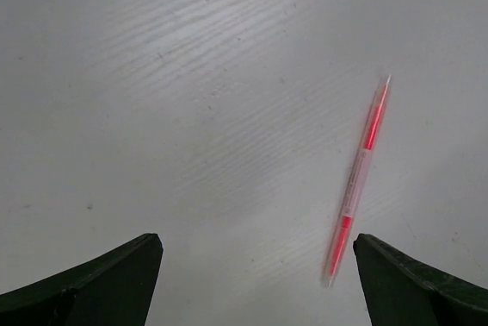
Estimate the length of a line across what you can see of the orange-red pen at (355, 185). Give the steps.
Physical size ≈ 15.2 cm
Endpoints: (326, 284), (388, 76)
Apparent size = sqrt((388 - 326)^2 + (284 - 76)^2) = 217 px
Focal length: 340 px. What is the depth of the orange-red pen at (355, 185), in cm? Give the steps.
Distance = focal length * physical size / apparent size = 340 * 15.2 / 217 = 23.8 cm
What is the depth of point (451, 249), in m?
0.264
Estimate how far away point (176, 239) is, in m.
0.217
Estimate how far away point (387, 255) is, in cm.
11.2
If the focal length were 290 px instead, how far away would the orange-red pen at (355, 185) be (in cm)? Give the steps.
Distance = focal length * physical size / apparent size = 290 * 15.2 / 217 = 20.3 cm
